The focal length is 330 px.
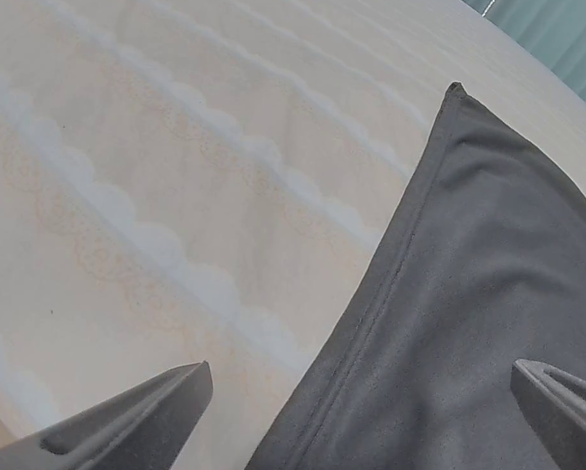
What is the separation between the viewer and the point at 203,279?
138 millimetres

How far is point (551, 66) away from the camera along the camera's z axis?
3.617ft

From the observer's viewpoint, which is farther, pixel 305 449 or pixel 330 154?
pixel 330 154

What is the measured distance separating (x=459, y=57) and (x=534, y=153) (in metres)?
0.224

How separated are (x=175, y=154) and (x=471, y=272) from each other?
7.07 inches

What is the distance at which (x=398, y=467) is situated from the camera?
11.3 cm

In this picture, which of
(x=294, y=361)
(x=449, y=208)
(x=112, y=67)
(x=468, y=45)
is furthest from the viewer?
(x=468, y=45)

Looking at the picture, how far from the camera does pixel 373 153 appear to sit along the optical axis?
221mm

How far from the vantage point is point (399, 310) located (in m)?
0.156

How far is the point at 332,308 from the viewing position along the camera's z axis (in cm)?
15.1

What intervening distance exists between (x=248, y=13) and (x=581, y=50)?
1.583 meters

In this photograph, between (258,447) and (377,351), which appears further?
(377,351)

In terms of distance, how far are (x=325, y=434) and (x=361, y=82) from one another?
0.867 feet

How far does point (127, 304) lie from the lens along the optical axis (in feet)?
0.406

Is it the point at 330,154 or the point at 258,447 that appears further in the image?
the point at 330,154

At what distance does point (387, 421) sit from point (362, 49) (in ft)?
1.095

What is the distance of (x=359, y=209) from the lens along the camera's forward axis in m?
0.189

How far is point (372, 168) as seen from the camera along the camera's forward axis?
21.2 cm

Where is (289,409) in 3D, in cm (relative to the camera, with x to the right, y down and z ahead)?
(-0.3, 6.6, 12.0)

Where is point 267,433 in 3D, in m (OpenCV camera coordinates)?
(-0.011, 0.072, 0.114)

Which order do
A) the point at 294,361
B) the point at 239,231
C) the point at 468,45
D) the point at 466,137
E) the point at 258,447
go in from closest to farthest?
the point at 258,447 → the point at 294,361 → the point at 239,231 → the point at 466,137 → the point at 468,45

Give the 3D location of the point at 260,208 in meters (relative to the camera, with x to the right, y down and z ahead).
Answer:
(-0.016, -0.013, 0.166)

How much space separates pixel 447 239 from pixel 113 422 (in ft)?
0.623
